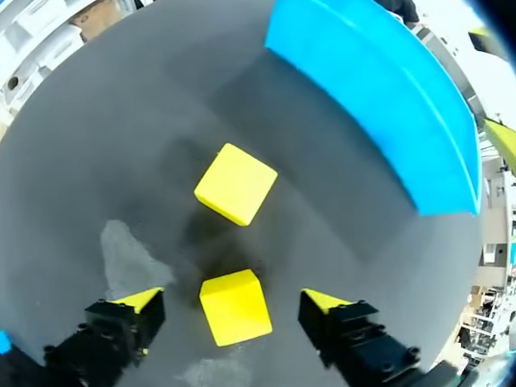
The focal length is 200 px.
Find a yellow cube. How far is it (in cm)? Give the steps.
Location: (235, 184)
Edge pixels: (218, 212), (252, 156)
Size in pixels = √((252 - 218)² + (212 - 156)²) = 66 px
Physical size ≈ 3.2 cm
Distance = focal length · physical size / size in pixels = 200 · 3.2 / 66 = 9.7 cm
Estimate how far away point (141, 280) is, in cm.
11.7
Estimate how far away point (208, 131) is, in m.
0.127
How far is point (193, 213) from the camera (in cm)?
12.3
